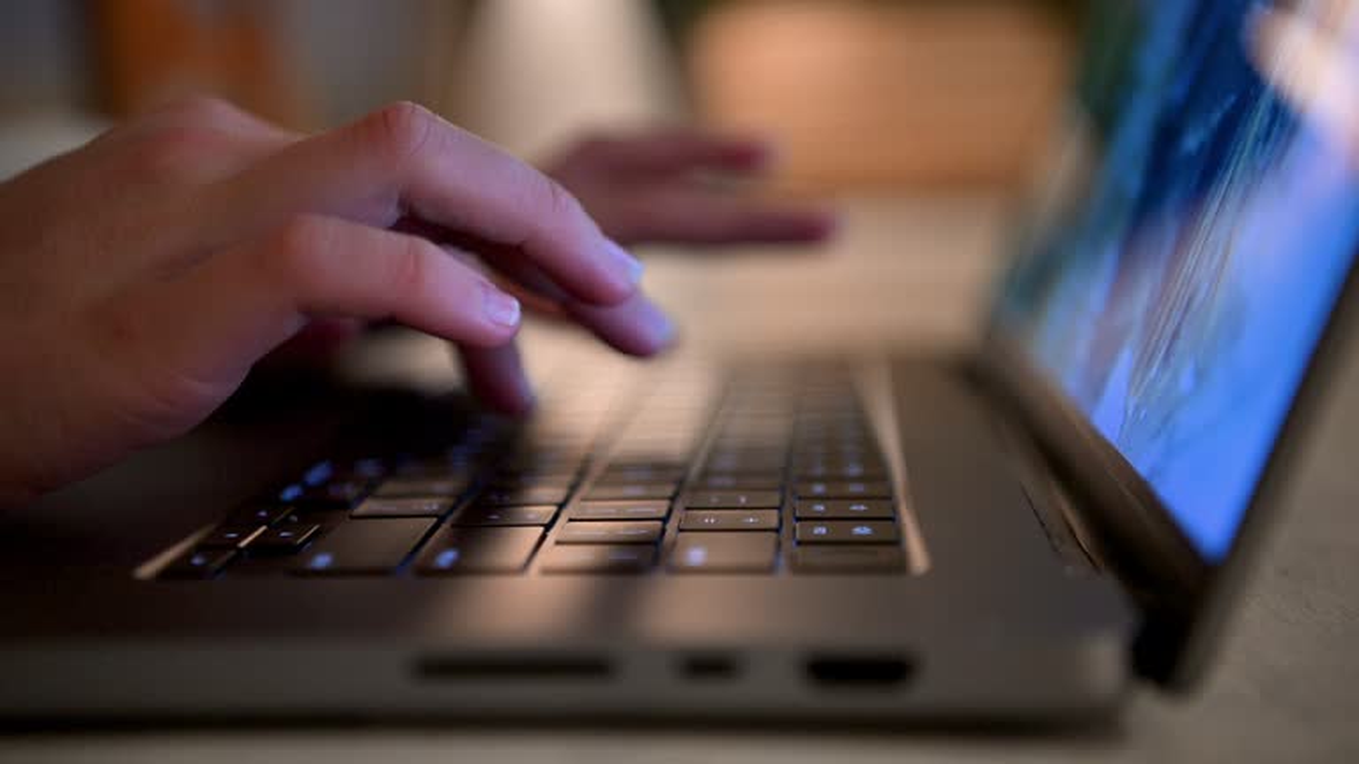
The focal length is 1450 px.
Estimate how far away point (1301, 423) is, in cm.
17.8
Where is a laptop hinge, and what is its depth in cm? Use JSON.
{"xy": [1089, 533], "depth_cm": 23.3}
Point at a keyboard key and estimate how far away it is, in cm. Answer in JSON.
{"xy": [365, 547], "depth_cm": 21.5}
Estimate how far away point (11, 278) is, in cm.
23.8
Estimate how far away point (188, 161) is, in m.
0.250
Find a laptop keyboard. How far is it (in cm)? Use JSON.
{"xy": [595, 492], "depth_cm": 24.0}
